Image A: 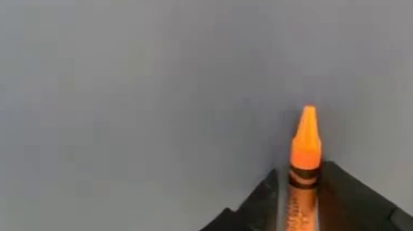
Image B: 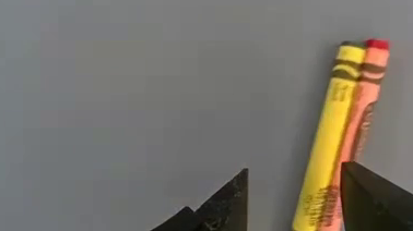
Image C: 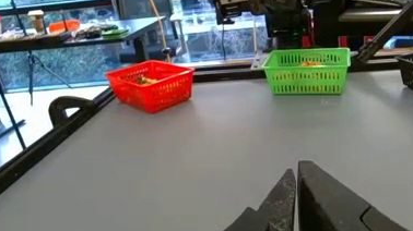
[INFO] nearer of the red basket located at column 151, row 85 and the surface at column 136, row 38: the red basket located at column 151, row 85
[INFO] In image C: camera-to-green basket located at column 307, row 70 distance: 59.6 cm
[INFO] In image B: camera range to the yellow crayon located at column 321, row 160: 11.8 cm
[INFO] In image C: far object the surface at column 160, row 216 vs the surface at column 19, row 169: the surface at column 19, row 169
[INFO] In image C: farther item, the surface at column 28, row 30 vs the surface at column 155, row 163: the surface at column 28, row 30
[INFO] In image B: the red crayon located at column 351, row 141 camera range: 11.8 cm
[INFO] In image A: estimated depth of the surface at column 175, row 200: 11.1 cm
